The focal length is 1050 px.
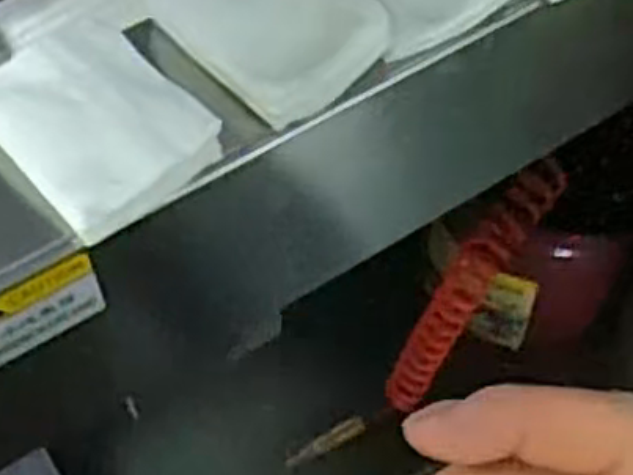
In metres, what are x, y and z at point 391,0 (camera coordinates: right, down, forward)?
(0.035, -0.110, 0.491)

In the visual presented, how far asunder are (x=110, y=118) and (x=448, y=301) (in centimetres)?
78.7

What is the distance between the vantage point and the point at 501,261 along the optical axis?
116.6 cm

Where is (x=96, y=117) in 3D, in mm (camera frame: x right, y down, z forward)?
(-95, -52, 452)

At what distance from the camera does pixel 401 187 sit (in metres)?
1.130

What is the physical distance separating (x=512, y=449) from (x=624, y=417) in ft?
0.086

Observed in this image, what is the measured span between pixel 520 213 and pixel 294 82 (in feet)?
2.243

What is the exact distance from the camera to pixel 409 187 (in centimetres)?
112.8

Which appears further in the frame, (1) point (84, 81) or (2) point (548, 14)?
(2) point (548, 14)

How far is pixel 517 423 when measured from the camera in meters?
0.245

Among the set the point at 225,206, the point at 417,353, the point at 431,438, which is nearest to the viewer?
the point at 431,438

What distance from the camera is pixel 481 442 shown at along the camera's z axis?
248 mm

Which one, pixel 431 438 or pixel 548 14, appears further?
pixel 548 14

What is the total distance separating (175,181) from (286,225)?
0.592m

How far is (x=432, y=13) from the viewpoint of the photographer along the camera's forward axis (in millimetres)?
488

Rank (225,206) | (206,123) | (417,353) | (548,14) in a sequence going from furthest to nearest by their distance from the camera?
(417,353), (548,14), (225,206), (206,123)

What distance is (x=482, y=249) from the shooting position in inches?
44.99

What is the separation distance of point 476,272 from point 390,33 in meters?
0.717

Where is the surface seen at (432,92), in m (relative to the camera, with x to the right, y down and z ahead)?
(0.121, -0.152, 1.109)

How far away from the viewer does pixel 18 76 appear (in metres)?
0.463

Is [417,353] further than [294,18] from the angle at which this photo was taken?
Yes

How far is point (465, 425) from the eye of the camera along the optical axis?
0.812ft

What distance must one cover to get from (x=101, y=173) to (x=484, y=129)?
0.730 metres
